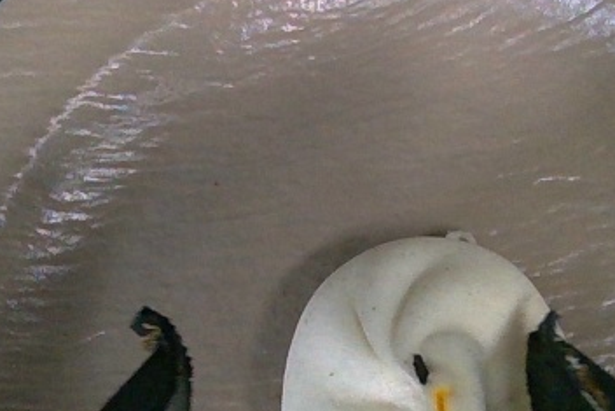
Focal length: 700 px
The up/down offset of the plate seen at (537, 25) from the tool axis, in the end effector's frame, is 0.034 m up.
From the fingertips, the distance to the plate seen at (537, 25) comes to 0.074 m.
